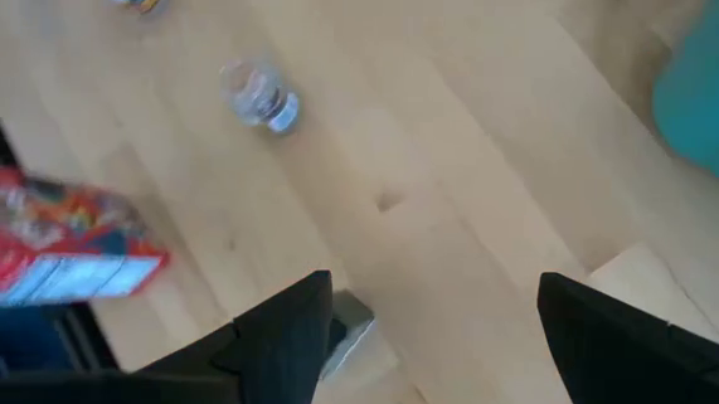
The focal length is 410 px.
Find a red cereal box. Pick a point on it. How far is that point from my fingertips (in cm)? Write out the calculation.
Where the fingertips would meet: pixel (440, 290), depth ≈ 10.9 cm
Red cereal box: pixel (82, 253), depth ≈ 24.1 cm
Forward = object depth - fingertip depth = 24.1 - 10.9 = 13.2 cm
Right of the fingertips ≈ -20.0 cm
Down from the fingertips ≈ 0.1 cm
Total distance = sqrt(forward^2 + right^2 + down^2) = sqrt(13.2^2 + (-20.0)^2 + 0.1^2) = 24.0 cm
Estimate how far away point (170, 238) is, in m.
0.320
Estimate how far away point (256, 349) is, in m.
0.065
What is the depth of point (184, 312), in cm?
31.2
